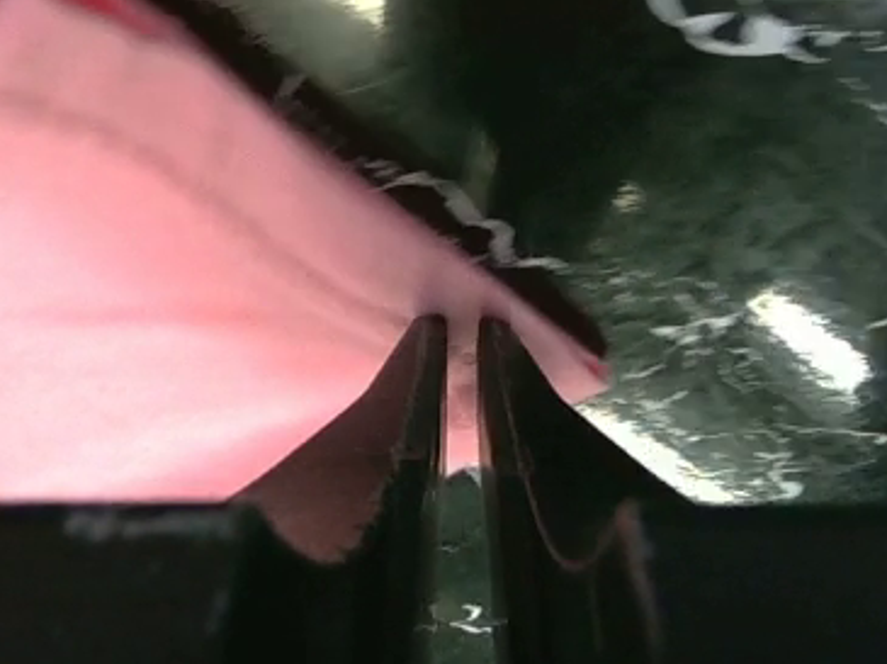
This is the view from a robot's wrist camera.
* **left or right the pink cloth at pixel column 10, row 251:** left
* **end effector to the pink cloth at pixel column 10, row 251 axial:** 1 cm
